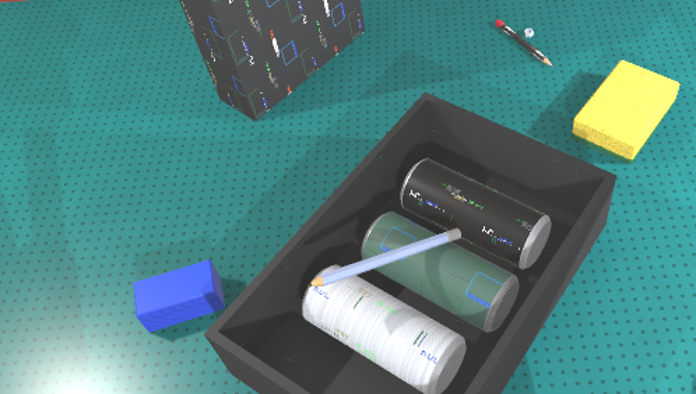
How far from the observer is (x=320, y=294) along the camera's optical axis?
23.62 inches

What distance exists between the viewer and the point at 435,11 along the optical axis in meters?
0.877

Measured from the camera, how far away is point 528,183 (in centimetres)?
67.6

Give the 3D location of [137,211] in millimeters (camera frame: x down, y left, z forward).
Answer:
(14, 207, 754)

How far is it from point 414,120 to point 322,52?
197mm

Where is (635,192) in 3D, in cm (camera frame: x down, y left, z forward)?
(-0.5, -27.7, 67.4)

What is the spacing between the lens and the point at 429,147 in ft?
2.418

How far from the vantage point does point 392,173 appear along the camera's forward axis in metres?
0.694

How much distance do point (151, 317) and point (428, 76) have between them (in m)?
0.387

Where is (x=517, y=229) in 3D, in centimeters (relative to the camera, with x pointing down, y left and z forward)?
(2.8, -14.4, 60.6)

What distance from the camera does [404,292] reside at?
0.646 m

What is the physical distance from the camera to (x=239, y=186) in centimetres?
75.4

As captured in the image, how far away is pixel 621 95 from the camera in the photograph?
711 mm

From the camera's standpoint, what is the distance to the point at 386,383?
59.8 centimetres
